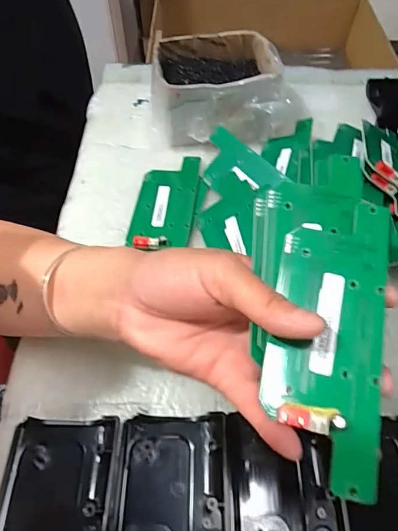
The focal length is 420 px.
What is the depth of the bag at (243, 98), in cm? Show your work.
Edges: (151, 107), (305, 107)
True span: about 17.2 cm
Span in the image = 305 - 151 = 154 px
Depth = focal length * true span / span in the image = 420 * 17.2 / 154 = 46.9 cm
